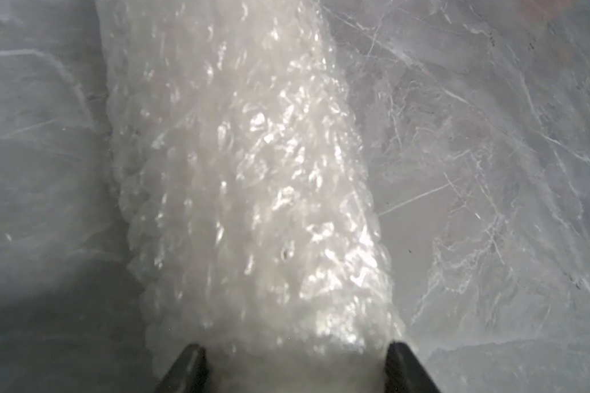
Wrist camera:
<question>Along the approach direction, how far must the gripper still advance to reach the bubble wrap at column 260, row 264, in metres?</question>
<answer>~0.010 m</answer>
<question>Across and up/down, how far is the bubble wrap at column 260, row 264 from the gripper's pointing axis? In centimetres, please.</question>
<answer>left 1.1 cm; up 2.1 cm</answer>
